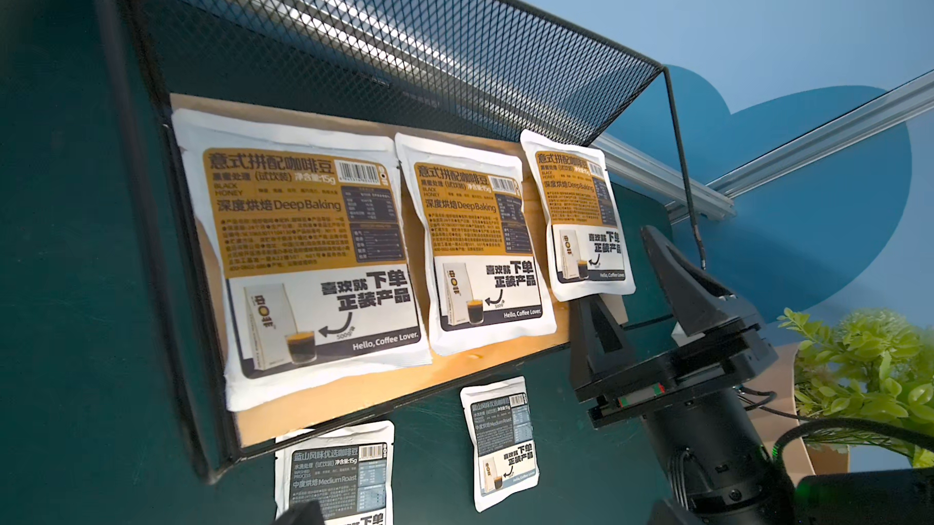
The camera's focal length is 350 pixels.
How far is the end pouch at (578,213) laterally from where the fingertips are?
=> 7.0 cm right.
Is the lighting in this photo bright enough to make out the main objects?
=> Yes, the main objects are well lit and easy to make out.
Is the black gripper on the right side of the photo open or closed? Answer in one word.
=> Open
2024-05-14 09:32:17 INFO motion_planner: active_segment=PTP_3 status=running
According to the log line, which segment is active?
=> The active segment is PTP_3.
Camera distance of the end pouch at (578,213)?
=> About 27.0 cm.
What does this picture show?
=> A black robot gripper is beside a wire mesh basket holding three white, brown-labelled coffee packets, with two more packets lying on a dark green surface, and a plant and a blue wall to the right.
